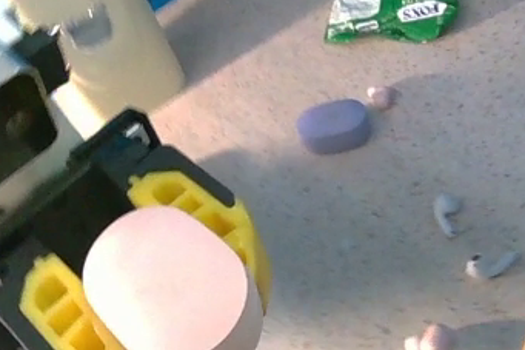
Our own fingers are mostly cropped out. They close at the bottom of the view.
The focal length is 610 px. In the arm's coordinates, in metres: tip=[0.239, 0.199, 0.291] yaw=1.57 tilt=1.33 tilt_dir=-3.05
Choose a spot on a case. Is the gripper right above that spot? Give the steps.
Case: at (168, 298)
Going straight down, the gripper lands: below the picture
Gap right in the picture ≈ -0.040 m
Gap up in the picture ≈ 0.049 m
Picture right, in the arm's axes = (cos(yaw), sin(yaw)) = (cos(1.57), sin(1.57)) = (0.001, 1.000)
Picture up, in the arm's axes = (-sin(yaw), cos(yaw)) = (-1.000, 0.001)
Move = gap right × picture right + gap up × picture up = -0.040 × (0.001, 1.000) + 0.049 × (-1.000, 0.001) = (-0.049, -0.040) m
Target = tip + move = (0.239, 0.199) + (-0.049, -0.040) = (0.190, 0.159) m
Length of the move = √((-0.049)² + (-0.040)²) = 0.063 m
Lined up (within 0.02 m)? 0.063 ≥ 0.02, so no
